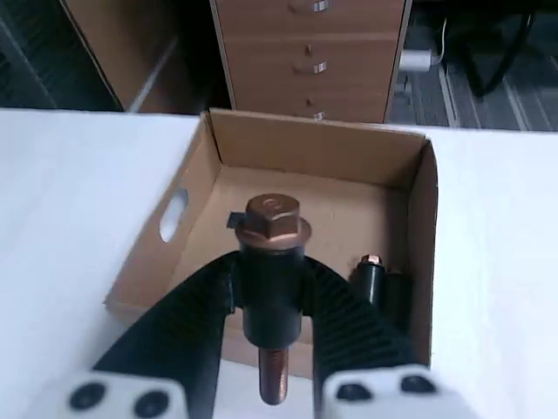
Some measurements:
the depth at the cardboard box at x=410, y=167 in inches?
=> It's roughly 13.3 inches from the lens.
depth from camera for the surface at x=545, y=182
In inches, please.
=> I'd estimate 14.1 inches.
How much farther off is the surface at x=522, y=120 than the surface at x=450, y=265 in inches?
=> The surface at x=522, y=120 is 48.1 inches farther back.
Checking: how far is the surface at x=284, y=277 from my camera right now in inches?
=> 4.8 inches or so.
Estimate the camera's range to the surface at x=134, y=130. In inches, please.
=> Around 17.5 inches.
Who is nearer to the camera, the surface at x=526, y=89 or the surface at x=189, y=310?
=> The surface at x=189, y=310 is closest.
